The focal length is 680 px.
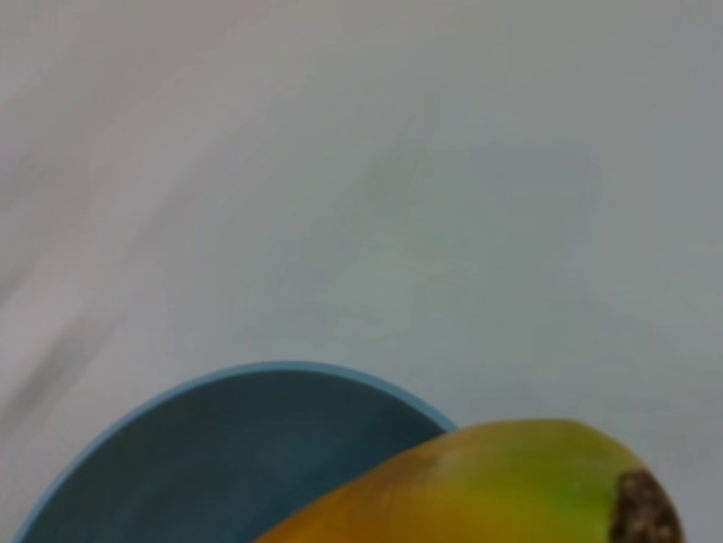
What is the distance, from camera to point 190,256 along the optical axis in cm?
36.1

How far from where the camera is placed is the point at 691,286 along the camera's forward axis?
0.289 metres

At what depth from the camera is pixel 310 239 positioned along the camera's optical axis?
349 mm

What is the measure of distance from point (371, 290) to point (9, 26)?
35.7 centimetres

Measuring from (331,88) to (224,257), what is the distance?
0.123 meters

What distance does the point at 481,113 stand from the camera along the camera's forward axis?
364 mm

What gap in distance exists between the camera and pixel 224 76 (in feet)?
1.416

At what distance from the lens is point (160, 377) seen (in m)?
0.329

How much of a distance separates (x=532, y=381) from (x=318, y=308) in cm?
10.5

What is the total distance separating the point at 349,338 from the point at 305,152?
0.121 m

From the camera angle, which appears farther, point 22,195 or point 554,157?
point 22,195

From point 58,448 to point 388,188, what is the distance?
201 millimetres

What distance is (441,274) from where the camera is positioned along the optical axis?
31.9cm

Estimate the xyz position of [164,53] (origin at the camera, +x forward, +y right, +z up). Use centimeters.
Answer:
(44.4, -13.2, 14.1)

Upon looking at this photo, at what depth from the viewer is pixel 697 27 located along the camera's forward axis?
1.183 feet

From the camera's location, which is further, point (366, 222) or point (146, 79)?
point (146, 79)

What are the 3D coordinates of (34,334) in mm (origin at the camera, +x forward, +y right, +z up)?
(358, -173, -32)

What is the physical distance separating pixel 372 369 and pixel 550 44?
0.209 meters

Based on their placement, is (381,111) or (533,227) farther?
(381,111)

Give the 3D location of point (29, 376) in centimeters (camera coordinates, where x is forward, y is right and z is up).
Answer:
(34.5, -16.9, -5.1)

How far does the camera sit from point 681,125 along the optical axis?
33.1 centimetres
